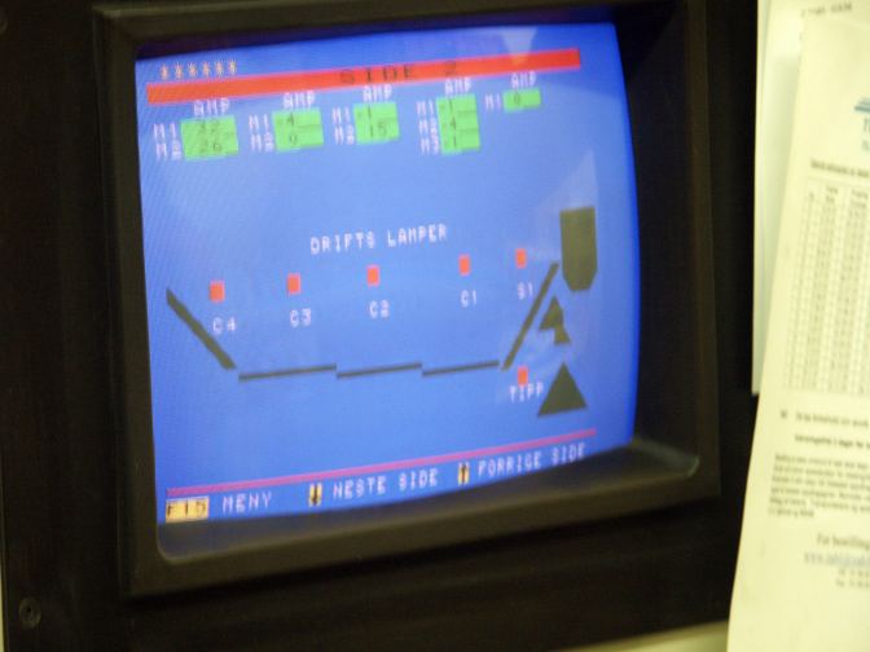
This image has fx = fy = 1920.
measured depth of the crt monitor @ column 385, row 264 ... 1006 mm
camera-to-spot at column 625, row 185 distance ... 1058 mm
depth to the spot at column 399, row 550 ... 1008 mm
